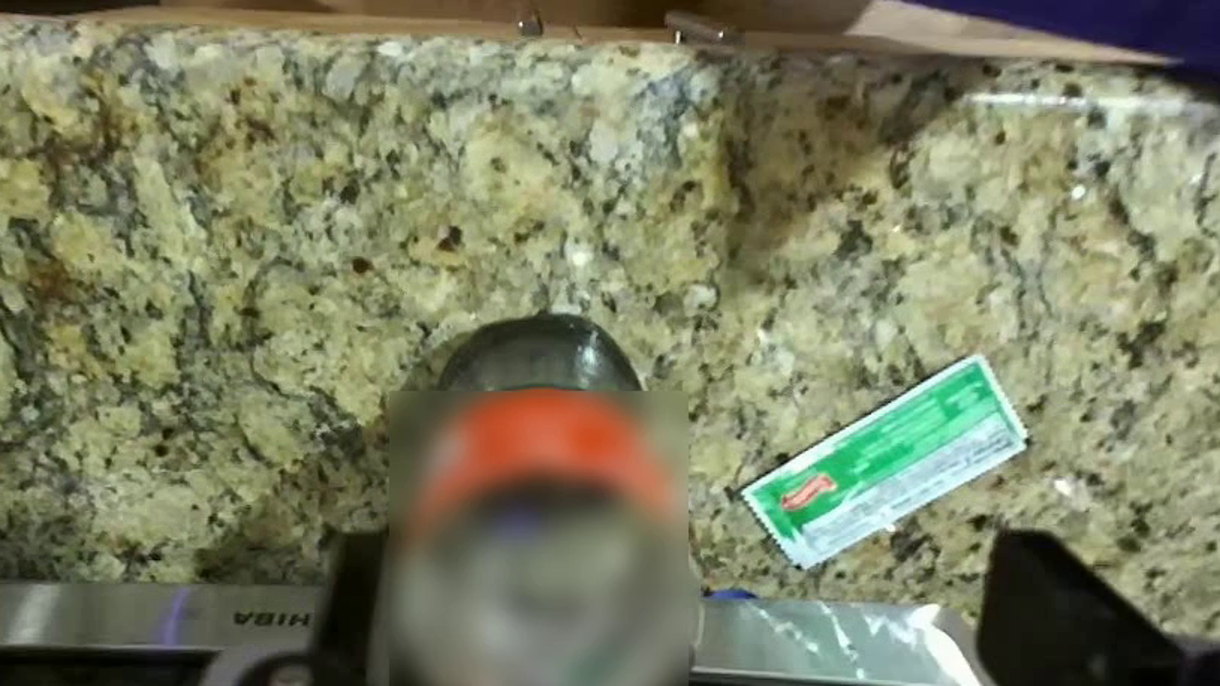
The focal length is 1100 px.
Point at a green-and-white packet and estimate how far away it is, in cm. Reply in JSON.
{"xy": [886, 460], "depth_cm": 39.9}
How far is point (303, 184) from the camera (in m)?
0.366
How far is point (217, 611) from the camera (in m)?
0.378
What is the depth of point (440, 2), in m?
1.139
